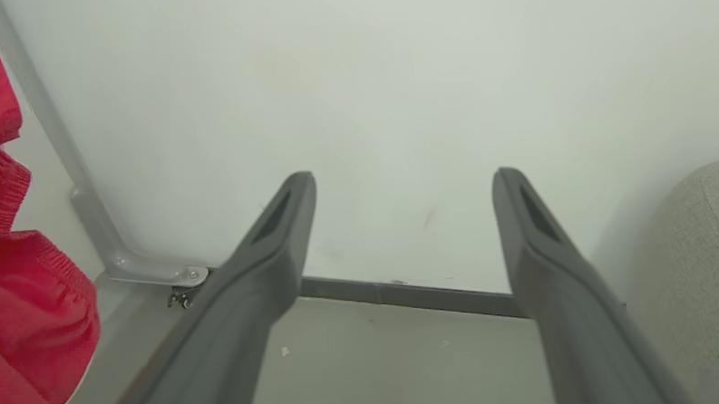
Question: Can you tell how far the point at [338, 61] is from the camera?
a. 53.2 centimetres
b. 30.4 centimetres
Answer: a

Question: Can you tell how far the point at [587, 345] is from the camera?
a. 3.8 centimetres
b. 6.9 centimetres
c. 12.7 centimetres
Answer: b

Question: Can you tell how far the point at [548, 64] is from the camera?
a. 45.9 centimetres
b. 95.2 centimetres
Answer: a

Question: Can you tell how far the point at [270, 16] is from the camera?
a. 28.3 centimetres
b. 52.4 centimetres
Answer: b

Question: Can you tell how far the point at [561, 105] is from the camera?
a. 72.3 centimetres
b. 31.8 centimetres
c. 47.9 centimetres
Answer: c

